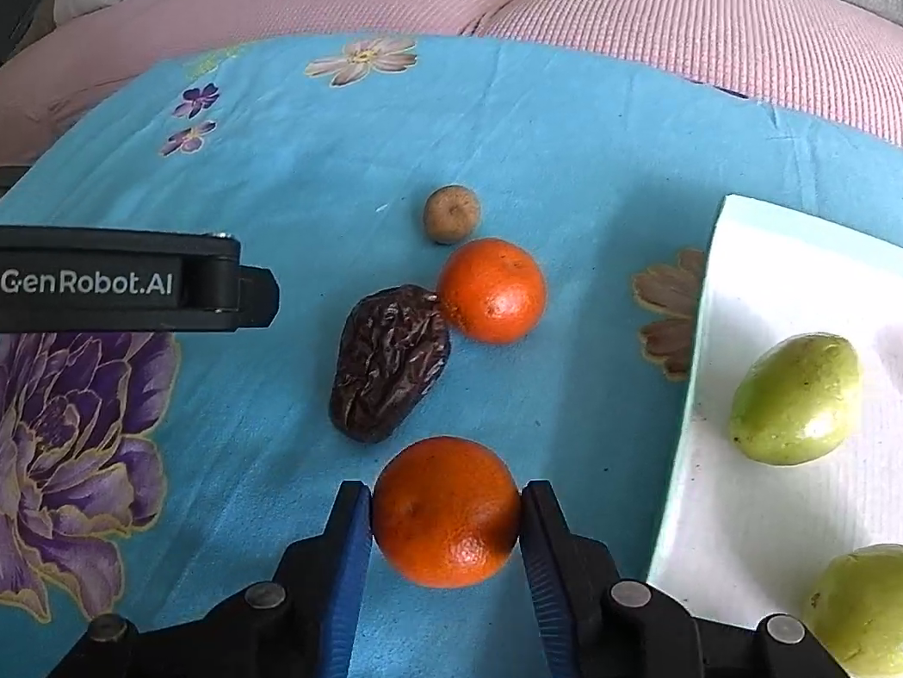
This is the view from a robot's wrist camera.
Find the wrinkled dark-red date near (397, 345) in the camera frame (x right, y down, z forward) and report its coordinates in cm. (-1.4, -0.5, 16.8)
